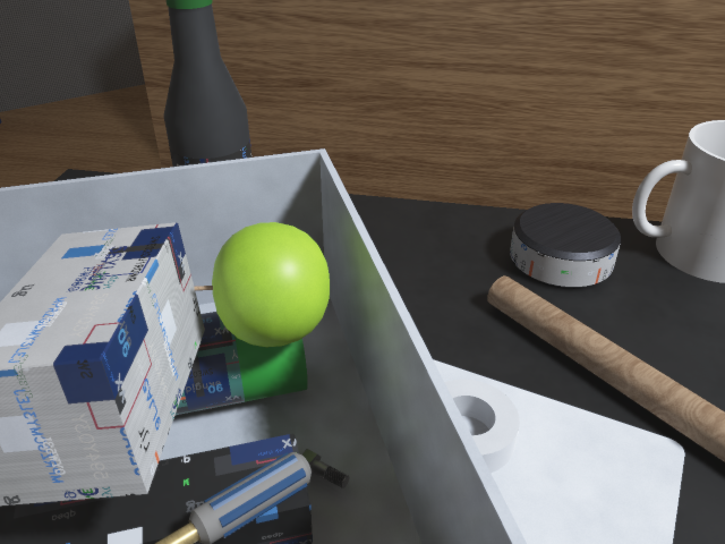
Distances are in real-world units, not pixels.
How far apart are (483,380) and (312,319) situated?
150mm

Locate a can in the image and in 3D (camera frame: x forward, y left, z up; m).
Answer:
(564, 245), at (0.528, -0.159, 0.021)

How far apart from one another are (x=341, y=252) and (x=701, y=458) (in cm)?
25.6

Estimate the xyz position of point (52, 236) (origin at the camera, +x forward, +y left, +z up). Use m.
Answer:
(0.453, 0.213, 0.024)

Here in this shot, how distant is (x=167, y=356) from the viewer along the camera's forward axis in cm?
32.2

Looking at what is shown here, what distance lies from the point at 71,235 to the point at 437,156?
0.583 metres

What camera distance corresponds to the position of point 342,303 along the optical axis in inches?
18.67

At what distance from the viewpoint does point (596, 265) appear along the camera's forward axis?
52.5 cm

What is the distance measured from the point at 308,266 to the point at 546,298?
0.246 meters

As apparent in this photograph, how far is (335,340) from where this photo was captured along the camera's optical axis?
484 mm

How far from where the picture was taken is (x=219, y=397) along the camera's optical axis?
404 mm

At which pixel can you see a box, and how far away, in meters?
[79, 367], 0.249 meters

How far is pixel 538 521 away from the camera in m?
0.369

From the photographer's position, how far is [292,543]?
34.9cm

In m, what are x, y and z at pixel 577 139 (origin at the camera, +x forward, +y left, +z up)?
(0.820, -0.262, 0.161)

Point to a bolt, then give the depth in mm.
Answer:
[325, 469], 378 mm

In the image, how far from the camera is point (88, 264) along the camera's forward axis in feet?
1.058
